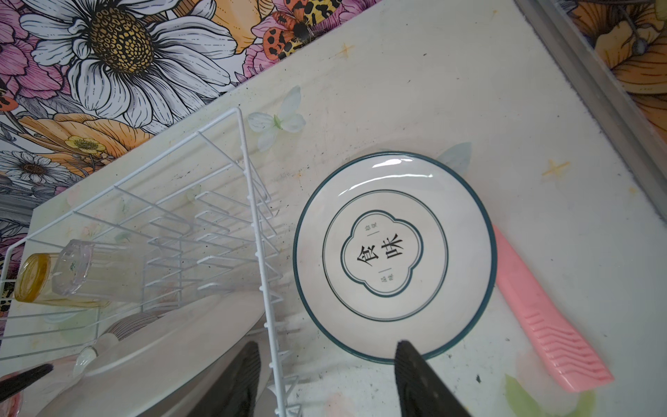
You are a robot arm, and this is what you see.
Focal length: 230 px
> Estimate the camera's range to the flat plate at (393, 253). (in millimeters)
approx. 247 mm
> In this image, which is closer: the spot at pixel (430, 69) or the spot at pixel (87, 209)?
the spot at pixel (430, 69)
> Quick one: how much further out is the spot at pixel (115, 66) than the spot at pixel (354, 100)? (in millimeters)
approx. 61 mm
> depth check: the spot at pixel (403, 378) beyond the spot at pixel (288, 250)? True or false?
false
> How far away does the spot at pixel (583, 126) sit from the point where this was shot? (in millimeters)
approx. 224 mm
